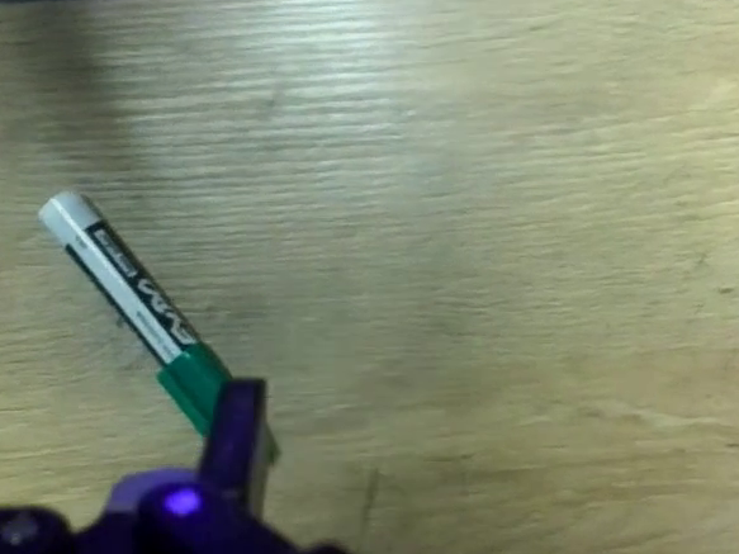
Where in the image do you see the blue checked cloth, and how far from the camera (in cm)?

not in this picture

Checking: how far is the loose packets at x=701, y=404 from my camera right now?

not in view

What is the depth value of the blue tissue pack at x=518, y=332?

not found

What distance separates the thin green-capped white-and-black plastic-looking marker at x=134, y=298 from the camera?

34.4 cm

